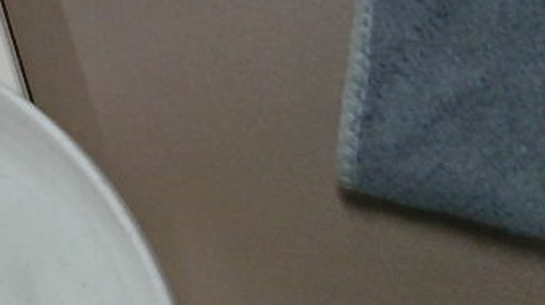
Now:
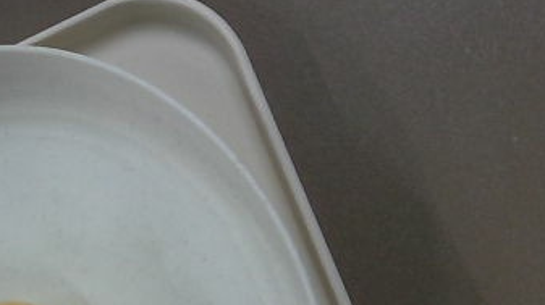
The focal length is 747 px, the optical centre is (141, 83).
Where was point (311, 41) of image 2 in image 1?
out of view
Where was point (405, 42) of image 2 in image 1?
out of view
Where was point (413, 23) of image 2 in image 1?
out of view
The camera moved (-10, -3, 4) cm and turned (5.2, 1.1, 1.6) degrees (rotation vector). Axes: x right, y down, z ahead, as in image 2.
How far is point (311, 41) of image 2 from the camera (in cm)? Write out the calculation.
Same point in image 1: out of view, so can't triangulate
Estimated depth ≈ 22.9 cm
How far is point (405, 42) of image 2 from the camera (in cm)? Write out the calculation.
Same point in image 1: out of view, so can't triangulate
Estimated depth ≈ 22.0 cm
